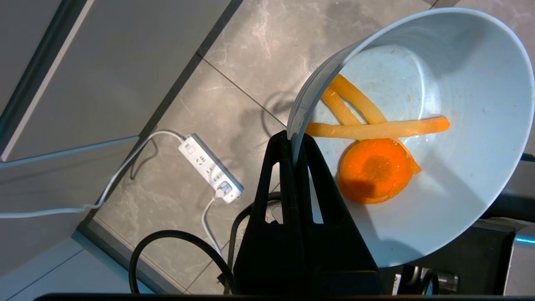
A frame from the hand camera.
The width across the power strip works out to 63 mm.
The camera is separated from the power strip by 747 mm.
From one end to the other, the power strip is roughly 216 mm.
